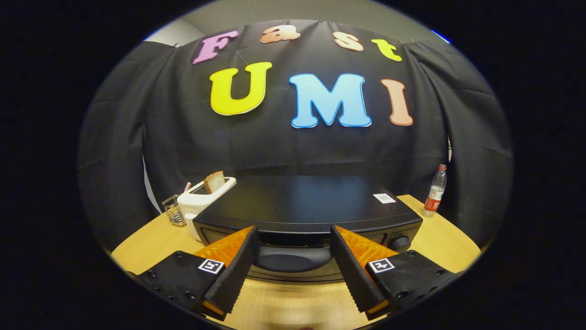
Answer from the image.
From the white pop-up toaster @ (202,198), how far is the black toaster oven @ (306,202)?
Around 24.3 cm.
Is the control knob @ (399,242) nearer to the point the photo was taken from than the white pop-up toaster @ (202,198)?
yes
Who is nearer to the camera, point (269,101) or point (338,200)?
I'd say point (338,200).
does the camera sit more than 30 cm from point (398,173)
yes
